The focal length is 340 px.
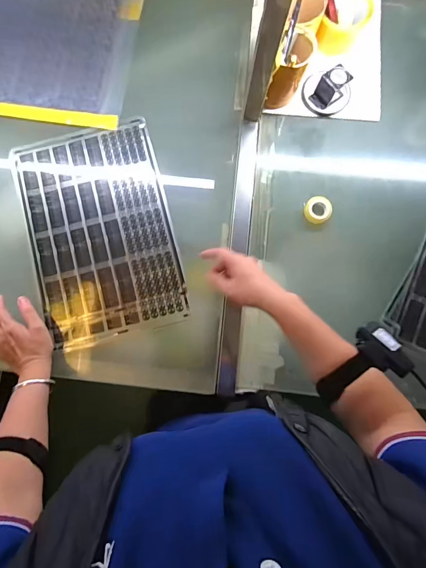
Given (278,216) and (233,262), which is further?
(278,216)

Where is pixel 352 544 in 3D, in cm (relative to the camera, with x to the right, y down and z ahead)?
(7.9, 14.9, 19.9)

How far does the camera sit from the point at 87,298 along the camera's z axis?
559 millimetres

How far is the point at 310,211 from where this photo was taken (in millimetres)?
586

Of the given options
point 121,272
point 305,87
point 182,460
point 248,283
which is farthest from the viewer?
point 305,87

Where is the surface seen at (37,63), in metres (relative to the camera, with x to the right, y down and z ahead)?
(-0.332, -0.415, 0.611)

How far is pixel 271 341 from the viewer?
56.7cm

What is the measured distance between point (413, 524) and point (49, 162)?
2.196 feet

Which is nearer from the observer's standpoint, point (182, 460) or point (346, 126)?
point (182, 460)

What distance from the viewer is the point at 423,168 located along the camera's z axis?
62.5 centimetres

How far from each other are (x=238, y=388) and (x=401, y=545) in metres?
0.361

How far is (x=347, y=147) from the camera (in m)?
0.629

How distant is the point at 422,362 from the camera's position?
57.3 centimetres

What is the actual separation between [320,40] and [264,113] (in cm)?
14.9

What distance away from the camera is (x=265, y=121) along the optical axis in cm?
62.2

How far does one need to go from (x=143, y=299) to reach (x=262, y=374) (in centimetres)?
23.4

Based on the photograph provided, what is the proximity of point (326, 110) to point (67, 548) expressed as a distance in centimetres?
70.3

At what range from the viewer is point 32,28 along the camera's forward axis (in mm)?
616

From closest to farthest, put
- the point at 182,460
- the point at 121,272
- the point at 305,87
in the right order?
the point at 182,460 → the point at 121,272 → the point at 305,87

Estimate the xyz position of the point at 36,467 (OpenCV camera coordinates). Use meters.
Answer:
(-0.205, 0.212, 0.381)

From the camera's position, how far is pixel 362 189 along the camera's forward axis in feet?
1.980

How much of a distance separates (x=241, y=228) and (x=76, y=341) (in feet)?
1.102

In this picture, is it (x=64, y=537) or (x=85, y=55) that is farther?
(x=85, y=55)
